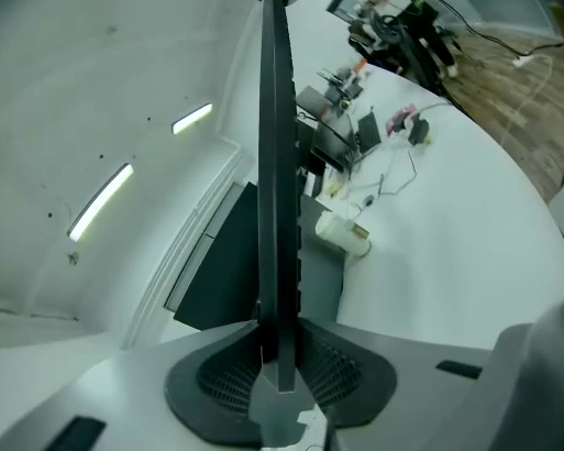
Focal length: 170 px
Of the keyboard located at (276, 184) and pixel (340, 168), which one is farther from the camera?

Pixel (340, 168).

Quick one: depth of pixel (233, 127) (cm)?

About 409.7cm.

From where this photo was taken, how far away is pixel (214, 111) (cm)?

About 380.5cm.

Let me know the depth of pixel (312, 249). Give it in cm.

About 54.5cm.

